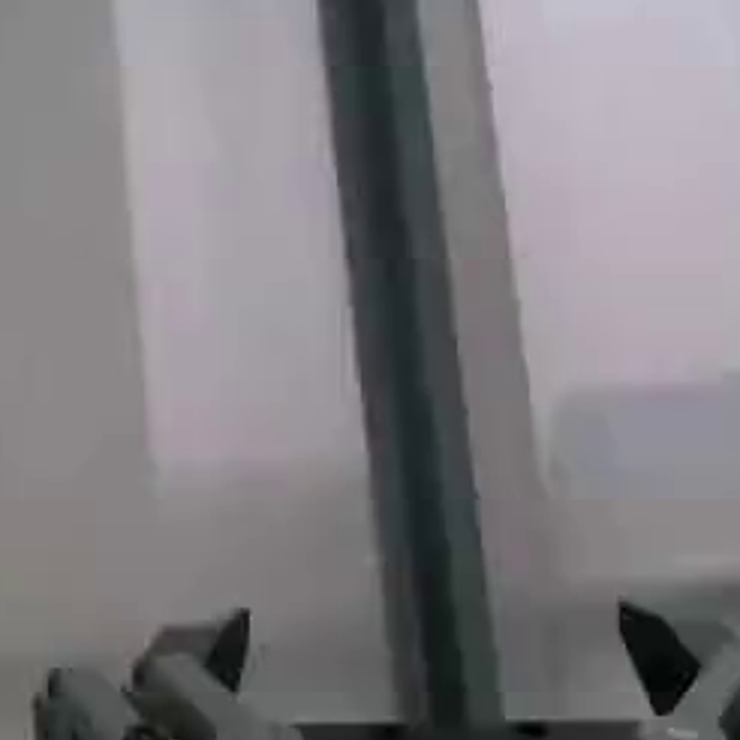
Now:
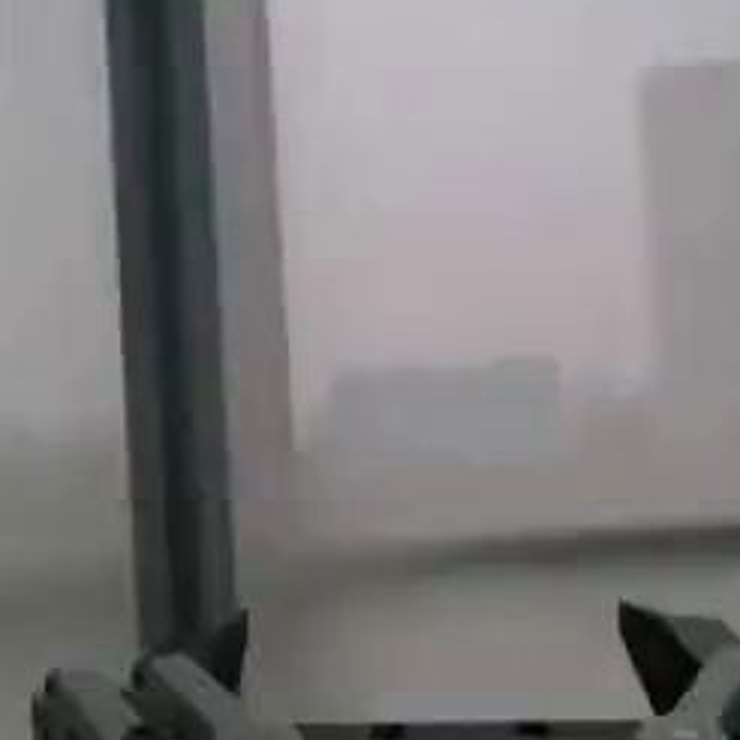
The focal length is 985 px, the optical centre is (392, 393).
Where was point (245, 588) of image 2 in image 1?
[501, 640]
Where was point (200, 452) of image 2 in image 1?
[446, 498]
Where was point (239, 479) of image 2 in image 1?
[489, 524]
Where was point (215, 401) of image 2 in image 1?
[458, 443]
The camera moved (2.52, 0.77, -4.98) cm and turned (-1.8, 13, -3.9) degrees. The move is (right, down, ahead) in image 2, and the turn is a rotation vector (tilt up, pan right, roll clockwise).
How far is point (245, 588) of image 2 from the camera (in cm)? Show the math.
Same point in image 1: (501, 640)
Lens distortion: small
With the camera's turn undone = (501, 640) rotated by (1.8, -13, 3.9) degrees = (261, 607)
Parallax in y = 607 − 588 = 19 px
Pixels from centre = 607 − 393 = 214 px
Depth = (focal length × move down − pixels from centre × move ahead) / parallax = (985 × 0.77 − 214 × (-4.98)) / 19 = (758.45 − (-1065.72)) / 19 = 1824.17 / 19 = 96.0 cm
